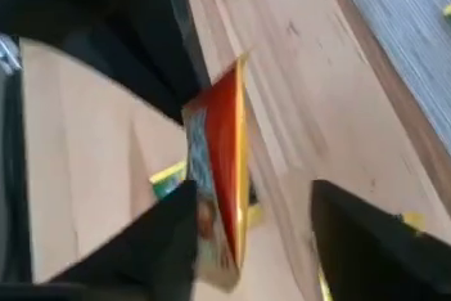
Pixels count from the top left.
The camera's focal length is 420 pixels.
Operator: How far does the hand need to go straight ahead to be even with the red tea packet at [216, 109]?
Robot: 14 millimetres.
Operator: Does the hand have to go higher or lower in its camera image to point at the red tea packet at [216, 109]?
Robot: Up.
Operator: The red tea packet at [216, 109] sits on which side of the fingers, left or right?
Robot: Left.
